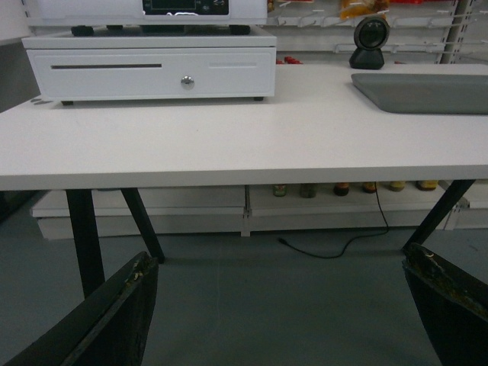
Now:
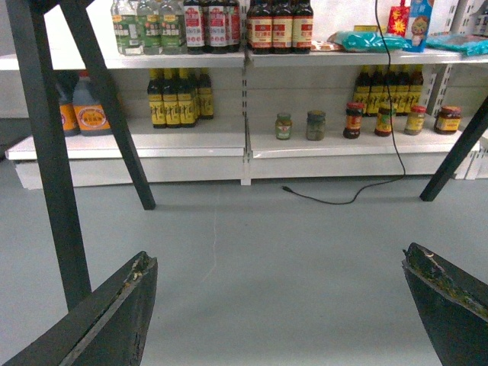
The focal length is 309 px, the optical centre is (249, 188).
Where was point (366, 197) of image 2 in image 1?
[354, 250]
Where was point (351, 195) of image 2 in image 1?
[341, 248]
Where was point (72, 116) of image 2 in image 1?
hidden
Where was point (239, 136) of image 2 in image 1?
[240, 191]
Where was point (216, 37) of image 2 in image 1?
hidden
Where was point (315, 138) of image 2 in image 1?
[308, 196]
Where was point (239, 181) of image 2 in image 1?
[239, 233]
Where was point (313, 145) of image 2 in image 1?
[306, 203]
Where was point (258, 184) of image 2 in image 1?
[256, 236]
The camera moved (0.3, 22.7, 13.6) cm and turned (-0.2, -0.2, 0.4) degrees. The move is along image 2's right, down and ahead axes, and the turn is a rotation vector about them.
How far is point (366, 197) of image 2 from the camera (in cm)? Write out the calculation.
Same point in image 1: (354, 250)
Lens distortion: small
With the camera's turn undone = (354, 250) rotated by (0.2, 0.2, -0.4) degrees = (356, 248)
Disparity in y = 248 − 197 = 51 px
Pixels from centre = 248 − 188 = 60 px
Depth = (focal length × move down − pixels from centre × move ahead) / disparity = (309 × 22.7 − 60 × 13.6) / 51 = (7014.3 − 816) / 51 = 6198.3 / 51 = 121.5 cm
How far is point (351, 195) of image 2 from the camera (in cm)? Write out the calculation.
Same point in image 1: (341, 248)
Lens distortion: small
With the camera's turn undone = (341, 248) rotated by (0.2, 0.2, -0.4) degrees = (343, 246)
Disparity in y = 246 − 195 = 51 px
Pixels from centre = 246 − 188 = 58 px
Depth = (focal length × move down − pixels from centre × move ahead) / disparity = (309 × 22.7 − 58 × 13.6) / 51 = (7014.3 − 788.8) / 51 = 6225.5 / 51 = 122.1 cm
